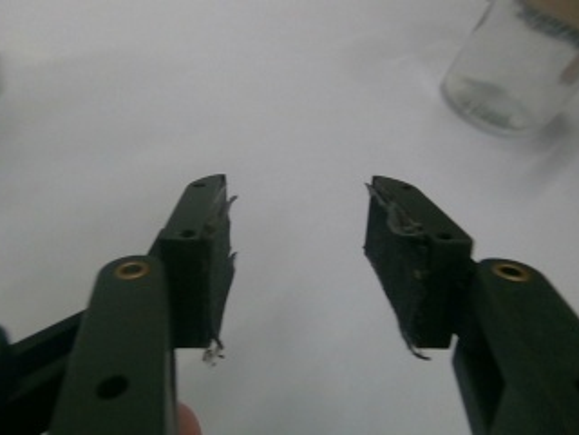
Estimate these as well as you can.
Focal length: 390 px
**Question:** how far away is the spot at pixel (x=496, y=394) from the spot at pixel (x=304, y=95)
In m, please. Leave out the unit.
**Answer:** 0.219

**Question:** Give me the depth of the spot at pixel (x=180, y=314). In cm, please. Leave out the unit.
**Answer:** 8.1

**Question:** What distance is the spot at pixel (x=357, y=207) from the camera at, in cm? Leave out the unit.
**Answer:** 20.4

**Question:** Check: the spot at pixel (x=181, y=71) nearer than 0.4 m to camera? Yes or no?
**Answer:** yes

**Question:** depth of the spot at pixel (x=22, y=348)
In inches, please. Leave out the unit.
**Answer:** 2.5

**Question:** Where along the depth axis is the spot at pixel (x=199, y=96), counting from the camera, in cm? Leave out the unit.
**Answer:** 22.9

